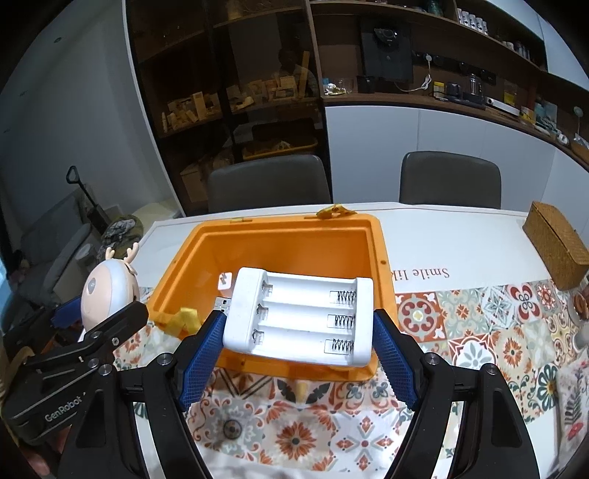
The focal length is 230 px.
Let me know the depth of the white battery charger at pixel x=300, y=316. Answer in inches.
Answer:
4.5 in.
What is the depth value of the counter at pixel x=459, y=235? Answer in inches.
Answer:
17.9 in.
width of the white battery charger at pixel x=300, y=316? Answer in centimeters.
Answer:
4.5 cm.
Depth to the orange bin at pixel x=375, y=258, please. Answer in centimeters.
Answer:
26.0 cm.
